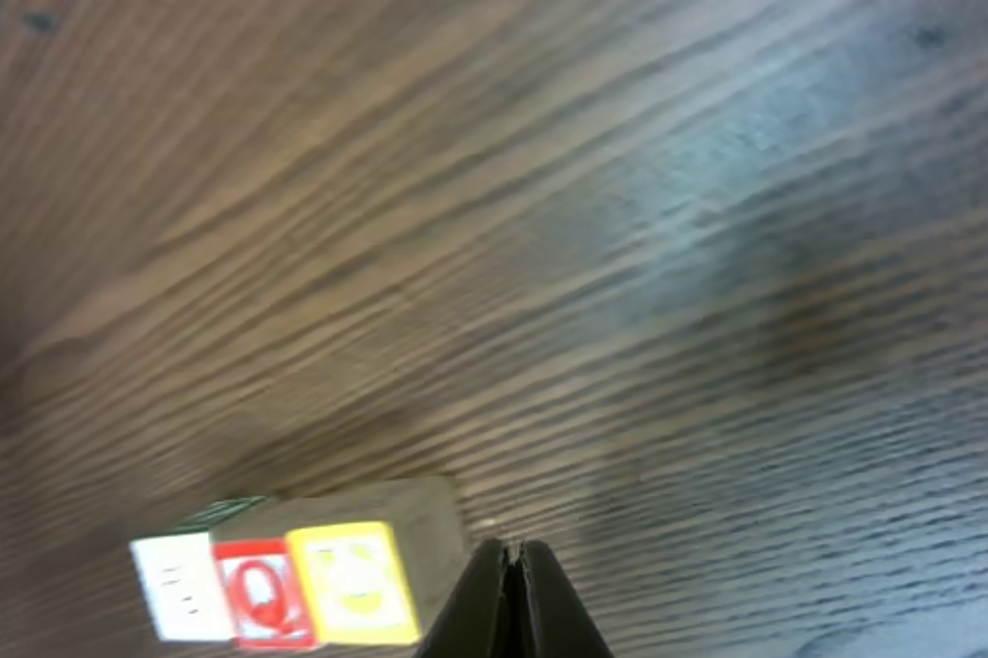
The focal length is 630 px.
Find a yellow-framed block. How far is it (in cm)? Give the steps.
Position in the image: (357, 583)
Edges: (337, 526), (370, 643)
Span in pixels = √((370 − 337)² + (643 − 526)²) = 122 px
Physical span ≈ 2.9 cm
Distance from the camera = focal length × physical span ÷ span in pixels = 630 × 2.9 ÷ 122 = 15.0 cm
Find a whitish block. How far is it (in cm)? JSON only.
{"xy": [180, 591], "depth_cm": 17.2}
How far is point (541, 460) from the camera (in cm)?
15.5
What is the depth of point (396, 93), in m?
0.15
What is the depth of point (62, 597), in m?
0.25
